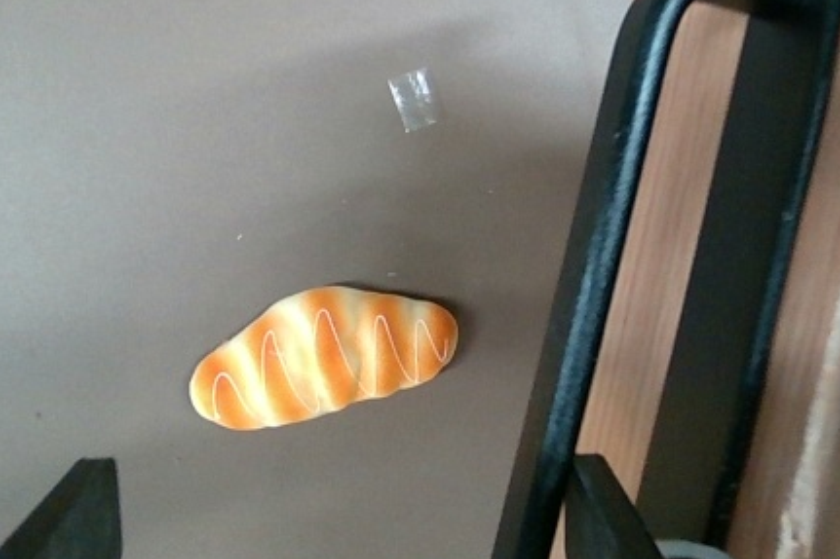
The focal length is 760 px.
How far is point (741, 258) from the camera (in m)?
0.16
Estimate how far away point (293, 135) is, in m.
0.39
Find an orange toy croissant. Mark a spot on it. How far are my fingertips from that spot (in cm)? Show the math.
Where the fingertips would meet: pixel (335, 432), depth ~ 16.3 cm
Orange toy croissant: pixel (324, 357), depth ~ 36.0 cm
Ahead = object depth - fingertip depth = 36.0 - 16.3 = 19.7 cm
Right of the fingertips ~ -2.0 cm
Down from the fingertips ~ 2.7 cm
Total distance = sqrt(ahead**2 + right**2 + down**2) = sqrt(19.7**2 + (-2.0)**2 + 2.7**2) = 20.0 cm
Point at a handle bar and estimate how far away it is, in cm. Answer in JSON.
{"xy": [601, 277], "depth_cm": 13.8}
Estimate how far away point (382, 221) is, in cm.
39.9
